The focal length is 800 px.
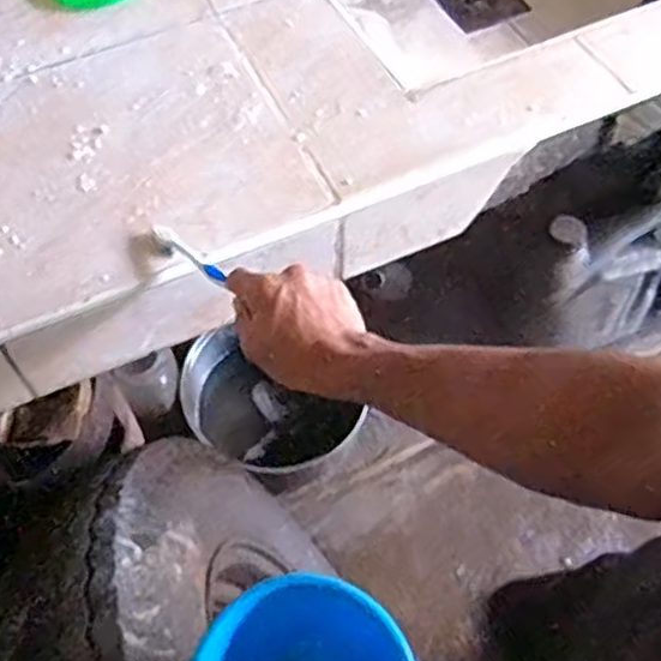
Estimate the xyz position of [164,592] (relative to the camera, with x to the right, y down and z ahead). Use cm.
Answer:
(-15.0, 23.2, 74.0)

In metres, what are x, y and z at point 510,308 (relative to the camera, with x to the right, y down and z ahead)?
(0.290, -0.039, 1.342)

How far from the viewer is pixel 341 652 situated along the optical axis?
57.9 centimetres

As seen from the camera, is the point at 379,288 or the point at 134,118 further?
the point at 379,288

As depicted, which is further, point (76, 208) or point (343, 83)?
point (343, 83)

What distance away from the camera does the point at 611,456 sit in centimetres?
43.8

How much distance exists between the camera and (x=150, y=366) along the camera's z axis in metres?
1.254

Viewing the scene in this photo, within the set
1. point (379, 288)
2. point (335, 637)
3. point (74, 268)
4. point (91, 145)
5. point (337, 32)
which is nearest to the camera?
point (335, 637)

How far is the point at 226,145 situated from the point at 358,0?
54.9cm

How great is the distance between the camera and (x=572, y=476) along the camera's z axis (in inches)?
17.67

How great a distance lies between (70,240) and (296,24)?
0.352 meters

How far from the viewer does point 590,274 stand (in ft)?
4.230

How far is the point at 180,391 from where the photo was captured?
1297mm

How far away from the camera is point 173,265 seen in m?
0.658

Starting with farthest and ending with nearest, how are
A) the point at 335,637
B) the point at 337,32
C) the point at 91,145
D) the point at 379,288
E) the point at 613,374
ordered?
the point at 379,288 > the point at 337,32 > the point at 91,145 > the point at 335,637 > the point at 613,374

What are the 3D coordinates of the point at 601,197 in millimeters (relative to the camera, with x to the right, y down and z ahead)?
(409, -205, 1243)

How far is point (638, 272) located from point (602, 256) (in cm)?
8.8

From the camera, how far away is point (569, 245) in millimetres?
1256

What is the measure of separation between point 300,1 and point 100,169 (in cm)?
31.1

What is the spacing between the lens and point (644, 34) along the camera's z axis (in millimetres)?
824

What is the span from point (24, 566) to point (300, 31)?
0.632m

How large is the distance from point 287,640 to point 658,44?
0.662m

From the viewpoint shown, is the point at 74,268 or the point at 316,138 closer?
the point at 74,268
